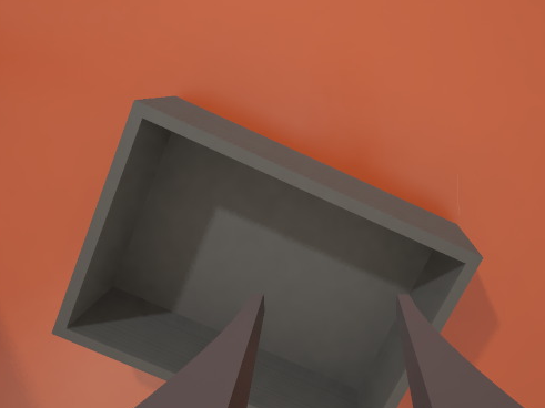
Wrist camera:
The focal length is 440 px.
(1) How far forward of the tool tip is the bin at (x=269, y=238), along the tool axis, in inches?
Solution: 4.3
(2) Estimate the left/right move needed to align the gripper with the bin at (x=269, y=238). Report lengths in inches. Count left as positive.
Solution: +1.4
